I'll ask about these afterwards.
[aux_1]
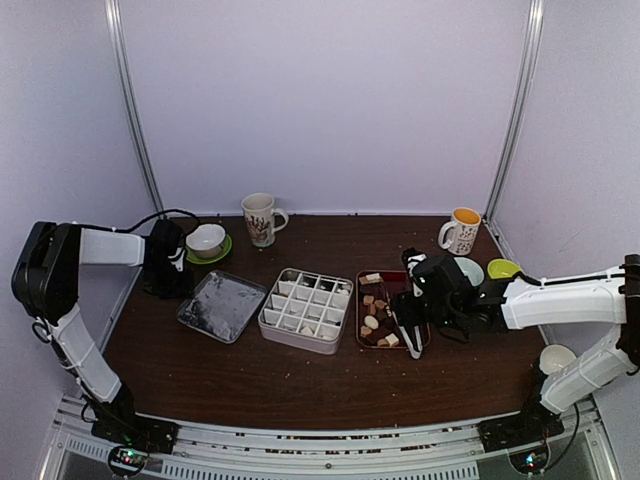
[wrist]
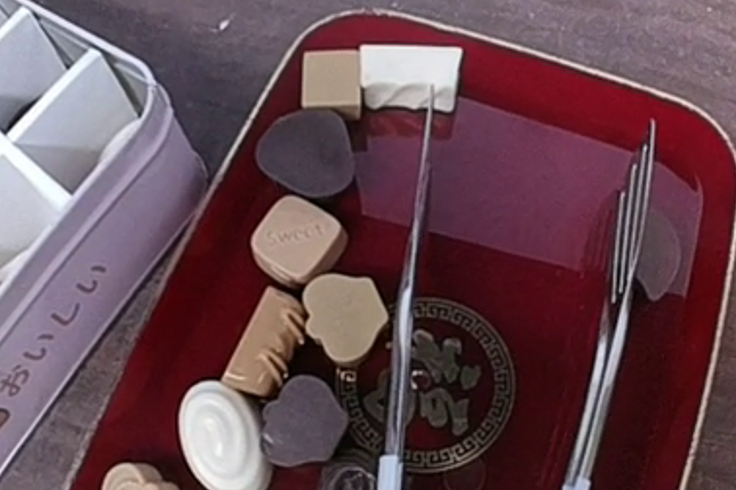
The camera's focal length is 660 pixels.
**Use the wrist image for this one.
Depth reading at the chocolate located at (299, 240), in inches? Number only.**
8.2

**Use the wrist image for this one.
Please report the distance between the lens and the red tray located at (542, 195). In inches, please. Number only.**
8.9

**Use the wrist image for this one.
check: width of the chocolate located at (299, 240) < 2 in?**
Yes.

